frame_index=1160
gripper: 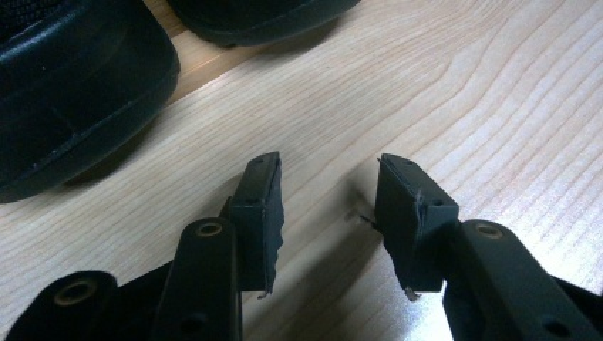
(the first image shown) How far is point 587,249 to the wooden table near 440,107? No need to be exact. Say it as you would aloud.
Three inches.
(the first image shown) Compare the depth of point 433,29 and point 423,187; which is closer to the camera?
Point 423,187.
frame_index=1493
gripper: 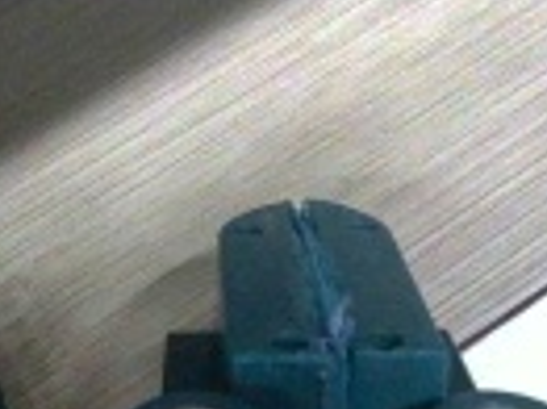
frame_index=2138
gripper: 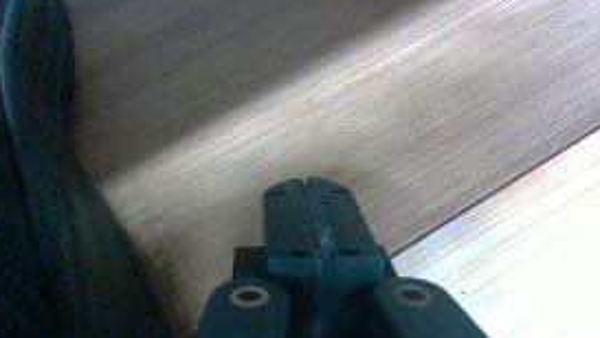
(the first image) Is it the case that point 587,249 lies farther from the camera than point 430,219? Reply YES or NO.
YES.
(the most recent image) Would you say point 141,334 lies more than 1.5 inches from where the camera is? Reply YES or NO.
YES.
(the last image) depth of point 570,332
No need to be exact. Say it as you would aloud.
Four inches.
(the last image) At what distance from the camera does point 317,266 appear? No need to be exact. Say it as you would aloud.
Three inches.
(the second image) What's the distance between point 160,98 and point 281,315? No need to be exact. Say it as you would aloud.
Two inches.
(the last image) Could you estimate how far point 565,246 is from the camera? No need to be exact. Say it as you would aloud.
Four inches.
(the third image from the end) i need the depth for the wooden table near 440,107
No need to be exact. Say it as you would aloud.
Five inches.
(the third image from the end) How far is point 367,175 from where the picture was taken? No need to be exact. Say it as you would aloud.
Five inches.
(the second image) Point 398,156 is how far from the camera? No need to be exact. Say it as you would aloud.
Five inches.
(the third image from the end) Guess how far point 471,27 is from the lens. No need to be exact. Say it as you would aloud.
Six inches.
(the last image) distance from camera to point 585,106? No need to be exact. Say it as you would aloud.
Five inches.
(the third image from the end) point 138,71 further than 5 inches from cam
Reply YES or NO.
NO.
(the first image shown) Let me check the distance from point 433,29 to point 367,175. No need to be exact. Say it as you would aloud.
Three inches.
